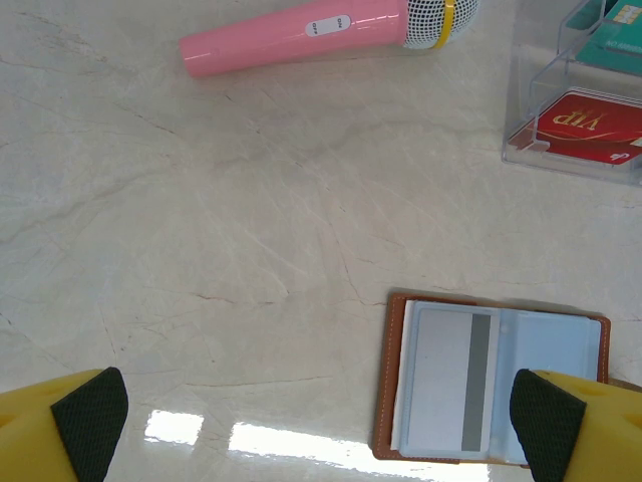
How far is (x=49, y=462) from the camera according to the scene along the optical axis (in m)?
0.07

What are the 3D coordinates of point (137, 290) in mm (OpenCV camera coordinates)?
(-106, 29, 234)

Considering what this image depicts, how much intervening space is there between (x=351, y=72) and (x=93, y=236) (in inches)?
7.46

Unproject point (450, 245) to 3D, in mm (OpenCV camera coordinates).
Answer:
(90, 2, 260)

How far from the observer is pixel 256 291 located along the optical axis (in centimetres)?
24.3

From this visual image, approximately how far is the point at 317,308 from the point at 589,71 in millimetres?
216

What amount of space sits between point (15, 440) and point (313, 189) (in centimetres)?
20.5

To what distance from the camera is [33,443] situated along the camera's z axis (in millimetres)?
64

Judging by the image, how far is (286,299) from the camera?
0.804 ft

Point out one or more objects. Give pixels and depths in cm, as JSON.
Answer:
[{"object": "grey striped credit card", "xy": [451, 377], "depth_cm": 24.6}]

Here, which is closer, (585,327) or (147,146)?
(147,146)

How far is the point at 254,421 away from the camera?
0.24 meters

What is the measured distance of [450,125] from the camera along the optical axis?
263 millimetres

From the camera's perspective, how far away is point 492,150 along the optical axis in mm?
266

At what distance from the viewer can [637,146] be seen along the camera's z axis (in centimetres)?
24.9

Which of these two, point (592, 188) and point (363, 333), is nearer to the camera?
point (363, 333)

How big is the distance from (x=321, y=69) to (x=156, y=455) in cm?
25.8
